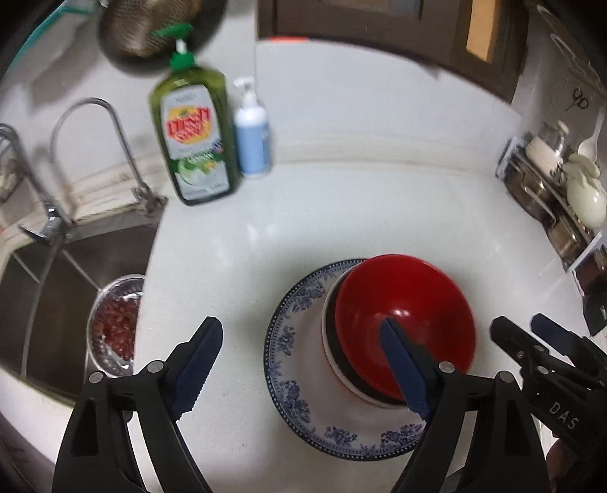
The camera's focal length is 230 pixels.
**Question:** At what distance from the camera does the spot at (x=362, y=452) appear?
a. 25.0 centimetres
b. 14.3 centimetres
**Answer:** b

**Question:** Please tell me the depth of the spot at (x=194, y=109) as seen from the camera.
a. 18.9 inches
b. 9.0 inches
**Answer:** b

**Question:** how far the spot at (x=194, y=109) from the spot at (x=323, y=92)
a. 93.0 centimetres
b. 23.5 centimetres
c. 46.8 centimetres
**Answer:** b

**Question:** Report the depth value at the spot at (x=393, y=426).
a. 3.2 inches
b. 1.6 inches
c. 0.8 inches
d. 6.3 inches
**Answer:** d

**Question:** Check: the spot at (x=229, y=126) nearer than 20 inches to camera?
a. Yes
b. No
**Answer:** a

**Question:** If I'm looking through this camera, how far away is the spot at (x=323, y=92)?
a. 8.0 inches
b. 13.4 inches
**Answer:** b

